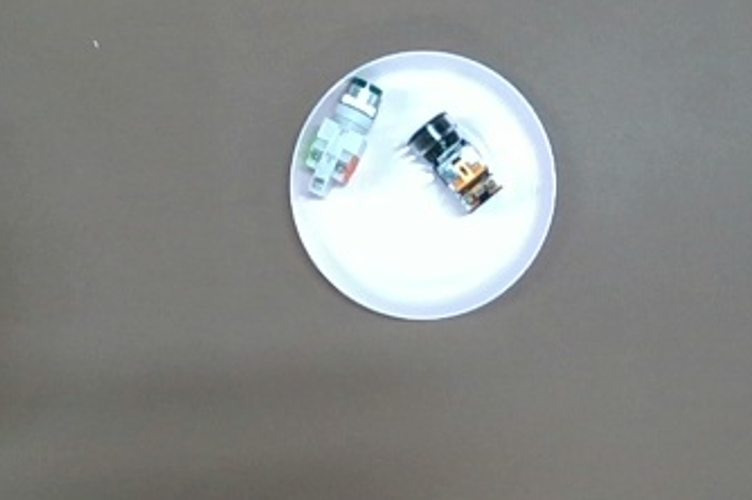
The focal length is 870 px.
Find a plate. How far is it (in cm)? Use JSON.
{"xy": [395, 242], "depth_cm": 62.3}
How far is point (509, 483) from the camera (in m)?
0.644
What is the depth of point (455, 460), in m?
0.642
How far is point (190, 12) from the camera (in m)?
0.612
